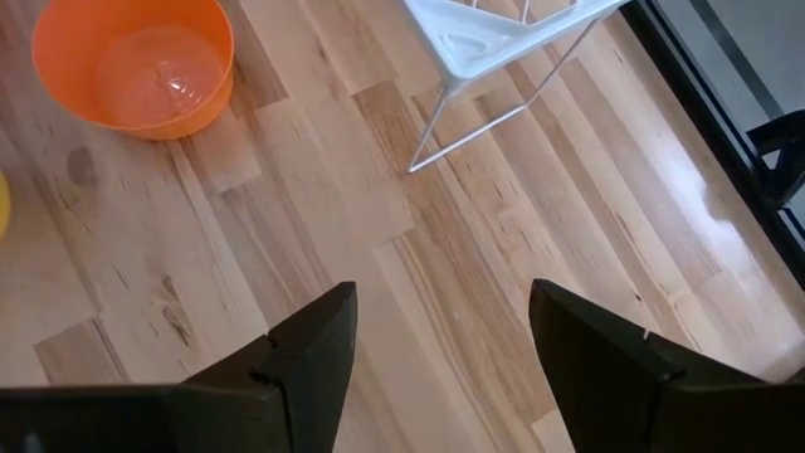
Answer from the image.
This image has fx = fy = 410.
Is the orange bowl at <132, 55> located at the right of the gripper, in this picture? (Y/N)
N.
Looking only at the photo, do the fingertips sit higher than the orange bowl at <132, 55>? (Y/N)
N.
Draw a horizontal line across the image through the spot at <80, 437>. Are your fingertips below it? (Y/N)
N.
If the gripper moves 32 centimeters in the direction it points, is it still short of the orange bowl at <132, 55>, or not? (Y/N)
N.
